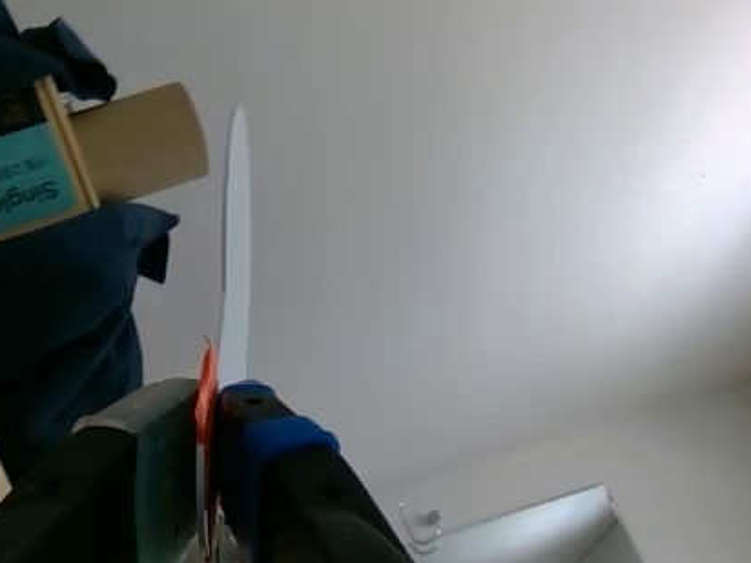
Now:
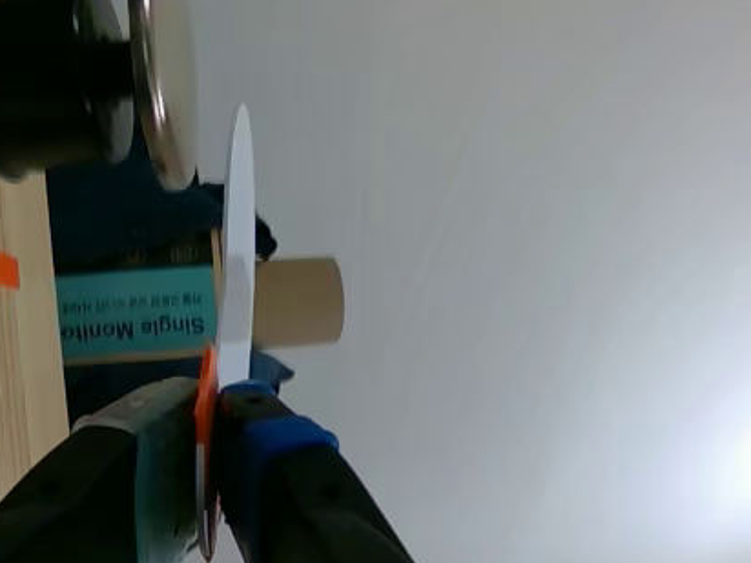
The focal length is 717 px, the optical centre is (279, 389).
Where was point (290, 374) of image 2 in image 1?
[175, 220]
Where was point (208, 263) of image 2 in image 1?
[42, 121]
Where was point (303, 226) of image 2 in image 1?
[167, 57]
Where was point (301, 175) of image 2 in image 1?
out of view
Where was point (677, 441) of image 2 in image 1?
[599, 199]
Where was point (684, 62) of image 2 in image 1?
out of view
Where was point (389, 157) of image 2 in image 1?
out of view
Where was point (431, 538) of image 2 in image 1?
[382, 349]
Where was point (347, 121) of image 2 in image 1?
out of view
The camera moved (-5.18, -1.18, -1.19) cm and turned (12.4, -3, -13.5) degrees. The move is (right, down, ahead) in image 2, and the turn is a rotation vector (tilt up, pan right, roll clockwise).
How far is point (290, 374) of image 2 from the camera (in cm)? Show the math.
Same point in image 1: (175, 220)
Lens distortion: small
Corrected for the turn = (175, 220) rotated by (-12.4, 3, 13.5) degrees = (238, 363)
Disparity in x = 238 - 290 = -52 px
Pixels from centre = 238 - 279 = -41 px
Depth = (focal length * move right - pixels from centre * move ahead) / disparity = (717 * (-5.18) - (-41) * (-1.19)) / (-52) = (-3714.06 - 48.79) / (-52) = -3762.85 / (-52) = 72.4 cm
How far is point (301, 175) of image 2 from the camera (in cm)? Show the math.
Same point in image 1: out of view, so can't triangulate
Estimated depth ≈ 99.6 cm
